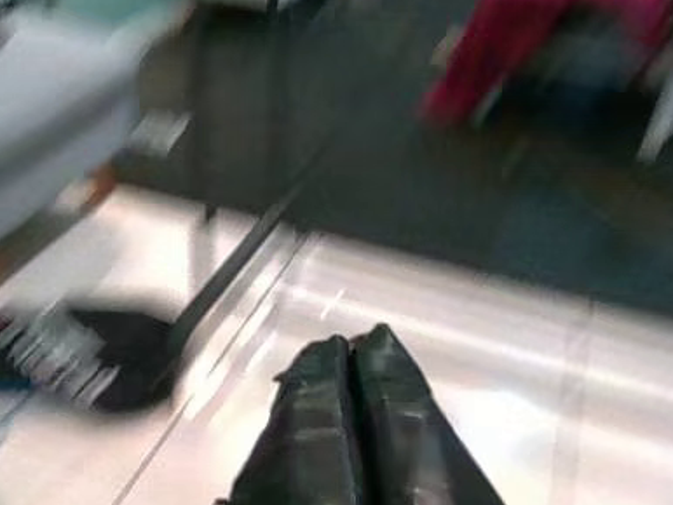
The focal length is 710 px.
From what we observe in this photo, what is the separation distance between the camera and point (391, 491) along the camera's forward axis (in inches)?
2.77

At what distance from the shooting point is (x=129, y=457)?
0.933 m

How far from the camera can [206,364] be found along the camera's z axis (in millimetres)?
1072

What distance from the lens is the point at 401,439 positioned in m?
0.075

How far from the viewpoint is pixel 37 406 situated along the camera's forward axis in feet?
3.238

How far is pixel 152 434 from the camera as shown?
3.162ft

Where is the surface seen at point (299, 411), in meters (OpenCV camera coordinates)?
(-0.004, 0.018, 0.078)

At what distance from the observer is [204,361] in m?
1.079

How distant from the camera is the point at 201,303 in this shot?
104.3 centimetres

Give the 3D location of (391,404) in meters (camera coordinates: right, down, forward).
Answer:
(0.006, 0.017, 0.080)

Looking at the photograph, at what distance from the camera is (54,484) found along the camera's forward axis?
2.920ft
